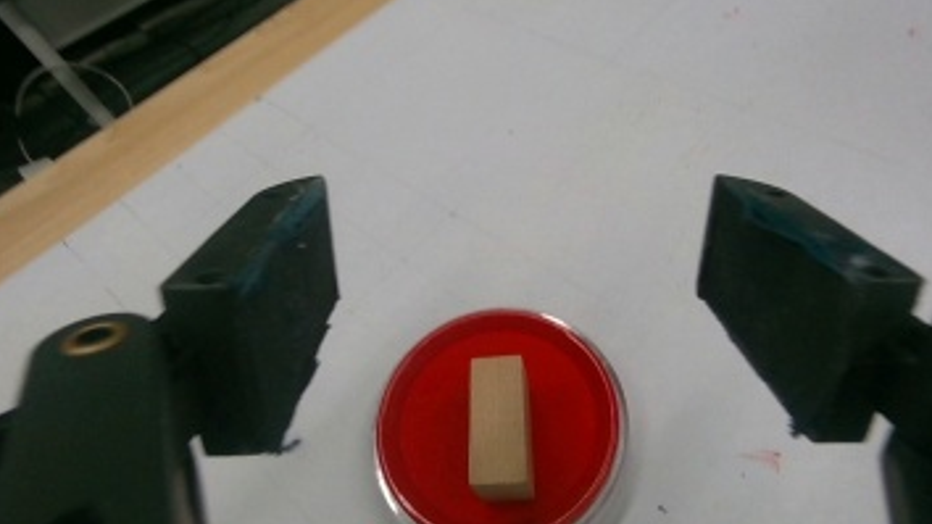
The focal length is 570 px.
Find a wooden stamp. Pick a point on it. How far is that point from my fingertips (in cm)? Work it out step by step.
Where the fingertips would meet: pixel (515, 228), depth ~ 10.8 cm
Wooden stamp: pixel (504, 422), depth ~ 15.4 cm
Forward = object depth - fingertip depth = 15.4 - 10.8 = 4.6 cm
Right of the fingertips ~ -0.1 cm
Down from the fingertips ~ 5.0 cm
Straight-line distance = sqrt(forward**2 + right**2 + down**2) = sqrt(4.6**2 + (-0.1)**2 + 5.0**2) = 6.8 cm
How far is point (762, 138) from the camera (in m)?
0.245
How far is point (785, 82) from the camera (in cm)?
26.2
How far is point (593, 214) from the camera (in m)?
0.235
